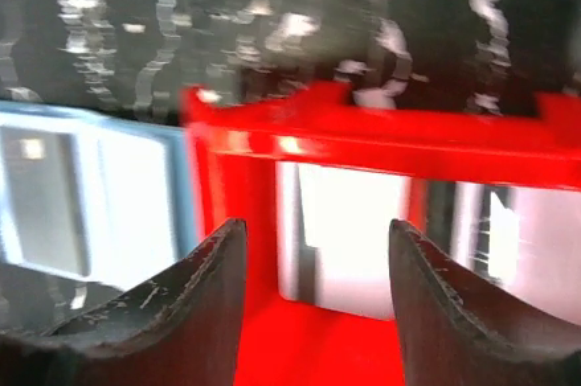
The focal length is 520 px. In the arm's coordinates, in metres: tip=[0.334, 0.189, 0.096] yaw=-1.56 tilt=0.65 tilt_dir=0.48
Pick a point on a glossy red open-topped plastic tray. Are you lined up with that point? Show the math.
Glossy red open-topped plastic tray: at (318, 380)
Spot straight below the gripper: (387, 156)
Offset right in the image ≈ -0.015 m
Offset up in the image ≈ -0.081 m
Image right, in the arm's axes = (cos(yaw), sin(yaw)) = (cos(-1.56), sin(-1.56)) = (0.011, -1.000)
Image up, in the arm's axes = (-sin(yaw), cos(yaw)) = (1.000, 0.011)
Move = offset right × image right + offset up × image up = -0.015 × (0.011, -1.000) + (-0.081) × (1.000, 0.011) = (-0.081, 0.014) m
Target = tip + move = (0.334, 0.189) + (-0.081, 0.014) = (0.253, 0.203) m
Length of the move = √((-0.081)² + 0.014²) = 0.082 m
Lined up (within 0.02 m)? 0.082 ≥ 0.02, so no
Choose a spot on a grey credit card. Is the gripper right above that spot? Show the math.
Grey credit card: at (39, 163)
Spot straight below the gripper: (387, 156)
Offset right in the image ≈ -0.190 m
Offset up in the image ≈ -0.016 m
Image right, in the arm's axes = (cos(yaw), sin(yaw)) = (cos(-1.56), sin(-1.56)) = (0.011, -1.000)
Image up, in the arm's axes = (-sin(yaw), cos(yaw)) = (1.000, 0.011)
Move = offset right × image right + offset up × image up = -0.190 × (0.011, -1.000) + (-0.016) × (1.000, 0.011) = (-0.018, 0.190) m
Target = tip + move = (0.334, 0.189) + (-0.018, 0.190) = (0.316, 0.379) m
Length of the move = √((-0.018)² + 0.190²) = 0.191 m
Lined up (within 0.02 m)? 0.191 ≥ 0.02, so no
